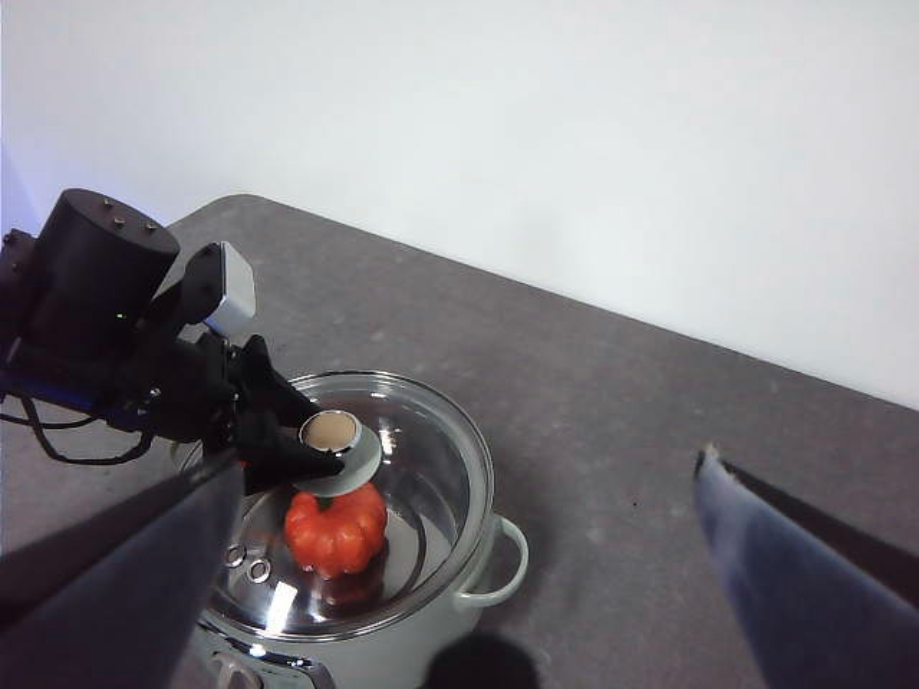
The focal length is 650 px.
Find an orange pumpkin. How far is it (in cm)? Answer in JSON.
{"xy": [333, 534], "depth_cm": 49.4}
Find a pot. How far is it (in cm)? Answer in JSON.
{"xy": [279, 627], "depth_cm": 40.8}
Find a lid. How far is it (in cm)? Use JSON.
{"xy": [432, 477], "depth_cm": 57.4}
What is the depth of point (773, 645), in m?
0.104
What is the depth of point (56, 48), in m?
1.115
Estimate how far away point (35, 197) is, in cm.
146.8
